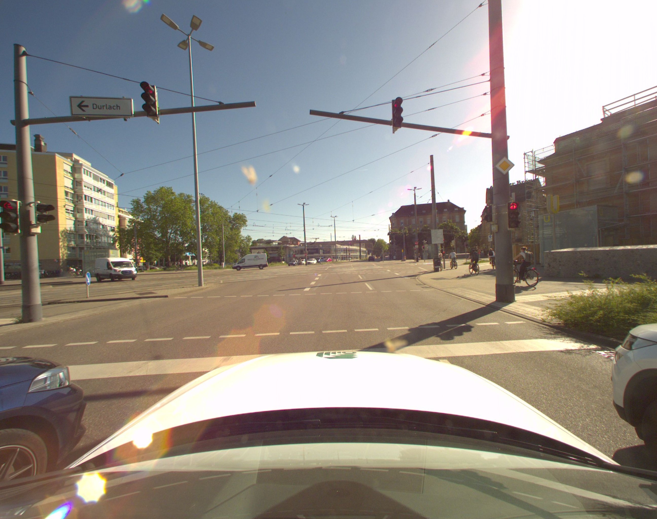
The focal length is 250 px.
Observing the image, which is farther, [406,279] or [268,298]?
[406,279]

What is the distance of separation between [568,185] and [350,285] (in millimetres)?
26692

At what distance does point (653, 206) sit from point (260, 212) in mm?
31983

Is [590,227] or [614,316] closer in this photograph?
[614,316]

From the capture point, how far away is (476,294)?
942 cm

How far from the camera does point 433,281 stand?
14920 millimetres

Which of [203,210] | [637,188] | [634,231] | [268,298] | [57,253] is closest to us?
[268,298]

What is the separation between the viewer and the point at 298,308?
7.67 meters

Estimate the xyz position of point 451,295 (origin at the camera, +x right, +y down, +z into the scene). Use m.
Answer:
(4.67, 1.47, 9.68)

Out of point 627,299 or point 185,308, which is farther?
point 185,308

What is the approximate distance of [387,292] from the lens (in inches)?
430

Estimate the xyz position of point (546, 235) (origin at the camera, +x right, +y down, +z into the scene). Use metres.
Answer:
(16.92, -1.80, 19.52)

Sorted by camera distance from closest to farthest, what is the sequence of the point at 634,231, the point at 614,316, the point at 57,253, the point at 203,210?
the point at 614,316 → the point at 634,231 → the point at 57,253 → the point at 203,210

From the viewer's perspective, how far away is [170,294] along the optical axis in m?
10.6

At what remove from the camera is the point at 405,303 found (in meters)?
8.28

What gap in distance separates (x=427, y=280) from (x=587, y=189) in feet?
71.9

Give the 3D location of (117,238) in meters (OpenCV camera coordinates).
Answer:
(-46.29, -4.19, 52.88)

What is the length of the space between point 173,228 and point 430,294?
70.2 metres

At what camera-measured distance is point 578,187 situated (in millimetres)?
24259

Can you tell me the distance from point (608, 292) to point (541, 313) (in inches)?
56.2

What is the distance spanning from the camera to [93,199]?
54040mm

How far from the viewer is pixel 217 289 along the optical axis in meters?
13.5

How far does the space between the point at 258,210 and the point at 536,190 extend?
28426 mm
